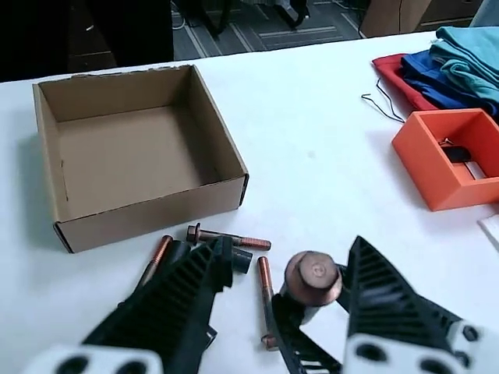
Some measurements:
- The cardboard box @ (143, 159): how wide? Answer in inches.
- Probably around 6.2 in.
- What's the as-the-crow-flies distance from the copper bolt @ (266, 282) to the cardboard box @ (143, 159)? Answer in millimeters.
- They're about 180 mm apart.
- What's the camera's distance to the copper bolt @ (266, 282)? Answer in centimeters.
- I'd estimate 30.3 cm.
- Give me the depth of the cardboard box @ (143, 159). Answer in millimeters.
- Roughly 368 mm.
